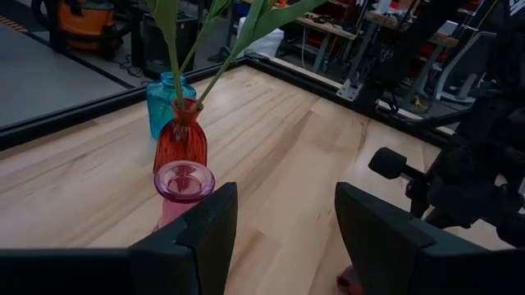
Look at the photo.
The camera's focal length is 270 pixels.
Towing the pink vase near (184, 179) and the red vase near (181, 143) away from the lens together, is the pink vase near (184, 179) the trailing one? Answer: yes
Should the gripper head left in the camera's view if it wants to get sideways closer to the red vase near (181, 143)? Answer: yes
